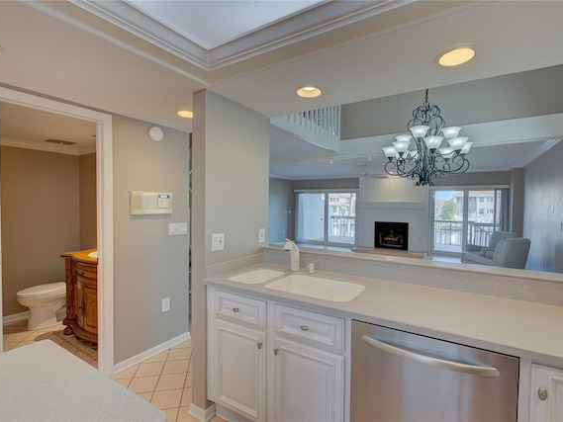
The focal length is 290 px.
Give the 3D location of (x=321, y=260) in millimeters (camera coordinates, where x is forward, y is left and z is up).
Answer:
(2074, -286, -356)

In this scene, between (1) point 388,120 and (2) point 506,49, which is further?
(1) point 388,120

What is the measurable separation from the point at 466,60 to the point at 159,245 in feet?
8.47

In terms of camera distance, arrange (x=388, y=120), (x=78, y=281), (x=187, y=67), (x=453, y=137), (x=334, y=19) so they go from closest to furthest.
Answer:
1. (x=334, y=19)
2. (x=187, y=67)
3. (x=78, y=281)
4. (x=453, y=137)
5. (x=388, y=120)

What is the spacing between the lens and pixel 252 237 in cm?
227

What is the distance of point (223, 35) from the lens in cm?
146

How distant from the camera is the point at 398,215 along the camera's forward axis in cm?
731

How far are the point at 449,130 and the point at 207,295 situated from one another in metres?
3.24

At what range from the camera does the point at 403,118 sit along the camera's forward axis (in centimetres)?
530

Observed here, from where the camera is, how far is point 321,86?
174 centimetres

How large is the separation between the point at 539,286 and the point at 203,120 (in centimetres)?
204

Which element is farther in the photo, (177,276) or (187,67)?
(177,276)

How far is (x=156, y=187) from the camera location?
2.61 meters

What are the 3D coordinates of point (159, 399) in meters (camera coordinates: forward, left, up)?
(2.05, 0.86, -1.33)

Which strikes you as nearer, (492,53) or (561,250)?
(492,53)

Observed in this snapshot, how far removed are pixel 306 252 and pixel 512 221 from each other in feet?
20.8

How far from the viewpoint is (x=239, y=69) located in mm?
1586

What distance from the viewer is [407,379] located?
1.19 metres

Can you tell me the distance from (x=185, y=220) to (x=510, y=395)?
2603mm

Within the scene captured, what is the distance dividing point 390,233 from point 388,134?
311 centimetres

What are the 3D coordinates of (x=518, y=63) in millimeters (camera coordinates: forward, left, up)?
(1428, -1188, 737)

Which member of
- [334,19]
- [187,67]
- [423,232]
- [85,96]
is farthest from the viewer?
[423,232]

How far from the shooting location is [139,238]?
2.47m
